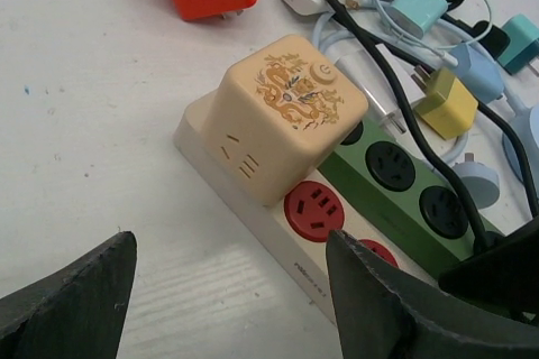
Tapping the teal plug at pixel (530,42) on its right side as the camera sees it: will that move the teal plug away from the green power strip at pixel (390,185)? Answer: No
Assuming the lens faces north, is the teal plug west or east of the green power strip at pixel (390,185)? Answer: East
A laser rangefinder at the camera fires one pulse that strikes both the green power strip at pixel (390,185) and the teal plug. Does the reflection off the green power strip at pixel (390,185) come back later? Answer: No
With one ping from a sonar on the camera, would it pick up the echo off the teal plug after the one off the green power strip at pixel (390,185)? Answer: Yes
